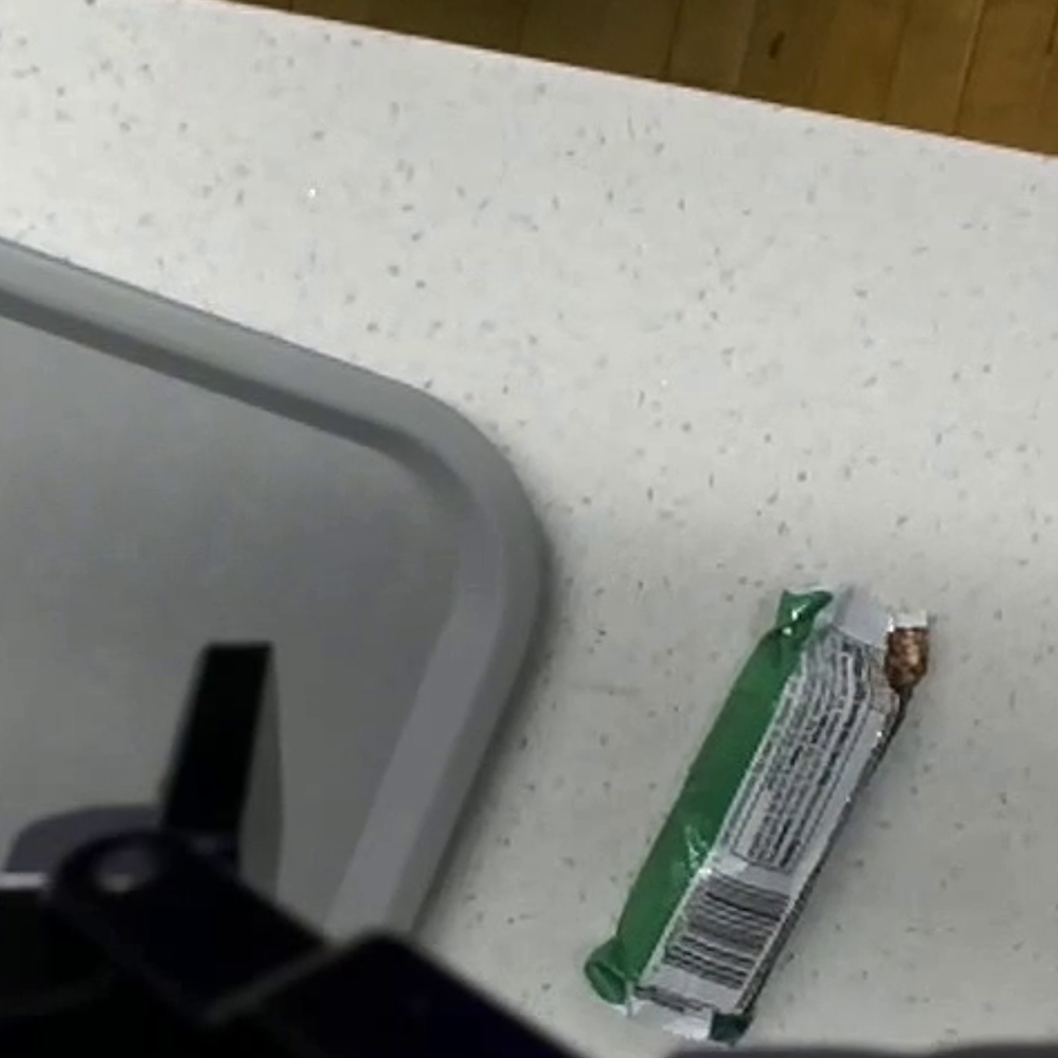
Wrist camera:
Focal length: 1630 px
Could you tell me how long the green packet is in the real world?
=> 13.1 cm
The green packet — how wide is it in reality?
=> 4.2 cm
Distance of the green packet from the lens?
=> 43.0 cm
